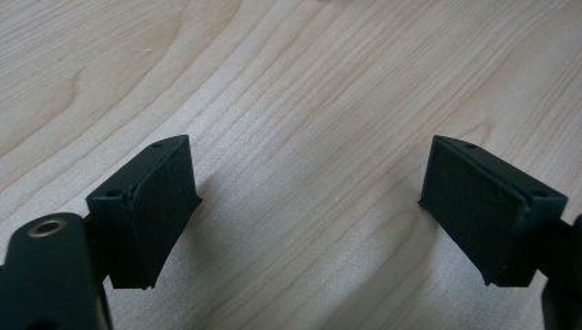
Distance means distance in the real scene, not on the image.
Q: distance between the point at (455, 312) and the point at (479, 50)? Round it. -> around 4 inches
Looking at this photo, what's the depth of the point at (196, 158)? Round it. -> around 5 inches
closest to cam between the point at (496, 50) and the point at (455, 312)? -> the point at (455, 312)
